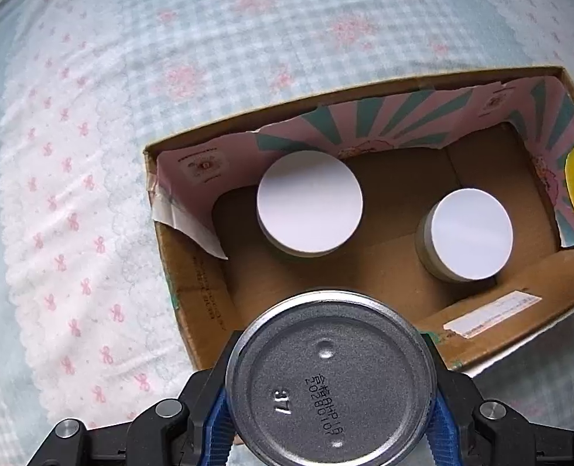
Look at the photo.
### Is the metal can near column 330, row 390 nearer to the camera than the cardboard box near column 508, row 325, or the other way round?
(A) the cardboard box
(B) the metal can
B

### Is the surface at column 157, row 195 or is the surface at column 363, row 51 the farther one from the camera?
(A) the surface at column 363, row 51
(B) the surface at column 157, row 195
A

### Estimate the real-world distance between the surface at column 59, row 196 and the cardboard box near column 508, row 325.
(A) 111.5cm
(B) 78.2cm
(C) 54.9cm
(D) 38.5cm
D

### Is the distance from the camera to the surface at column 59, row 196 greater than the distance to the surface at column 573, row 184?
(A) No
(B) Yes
B

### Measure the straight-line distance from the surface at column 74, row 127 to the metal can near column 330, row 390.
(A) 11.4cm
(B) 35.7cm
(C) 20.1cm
B

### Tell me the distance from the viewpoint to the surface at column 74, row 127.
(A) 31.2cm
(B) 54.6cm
A

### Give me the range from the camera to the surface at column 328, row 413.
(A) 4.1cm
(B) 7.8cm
B

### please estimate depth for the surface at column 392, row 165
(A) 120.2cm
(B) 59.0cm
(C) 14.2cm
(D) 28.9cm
D

